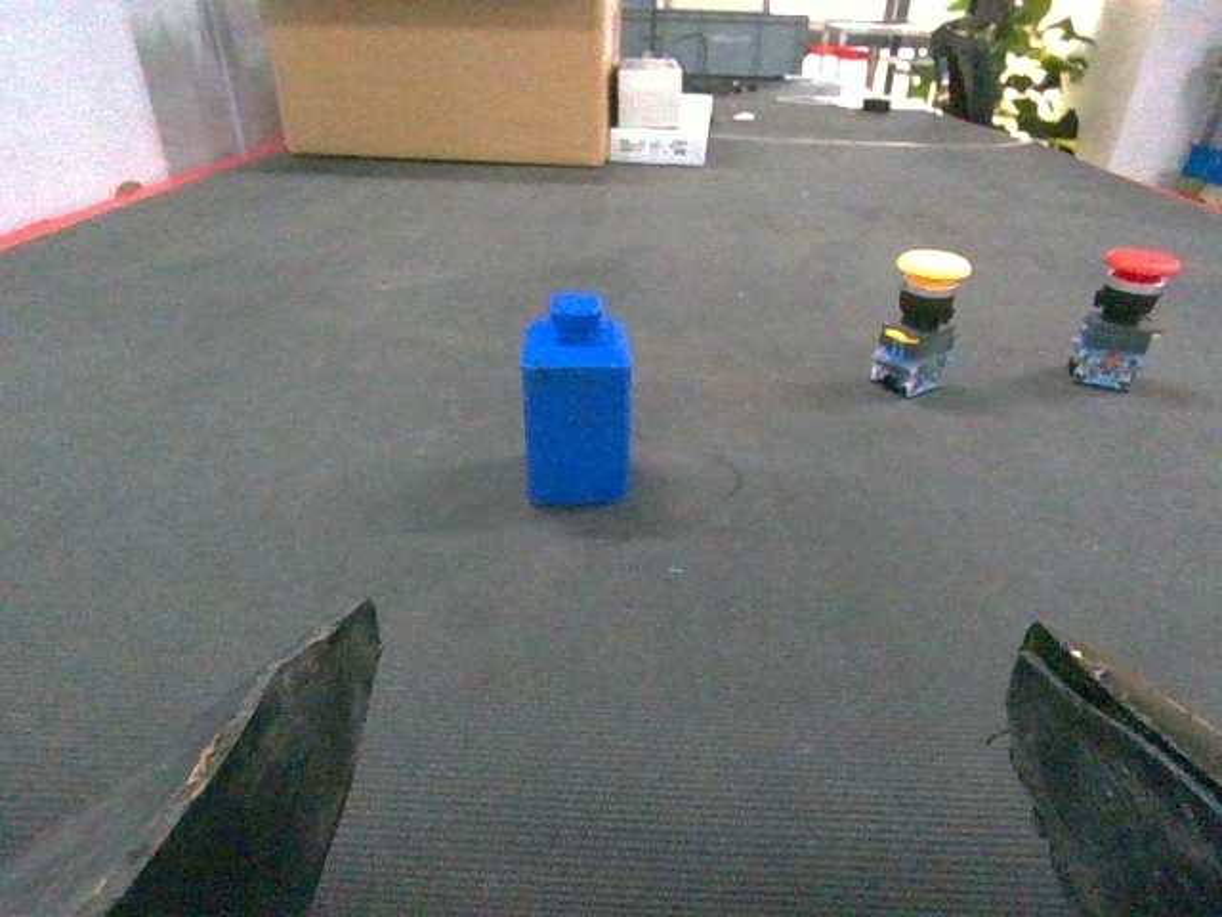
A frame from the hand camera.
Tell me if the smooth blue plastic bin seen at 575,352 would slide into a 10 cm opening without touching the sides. Yes.
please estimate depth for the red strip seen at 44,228 About 79 cm.
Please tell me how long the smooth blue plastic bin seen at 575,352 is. About 9 cm.
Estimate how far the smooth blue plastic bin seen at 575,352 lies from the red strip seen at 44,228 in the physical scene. About 76 cm.
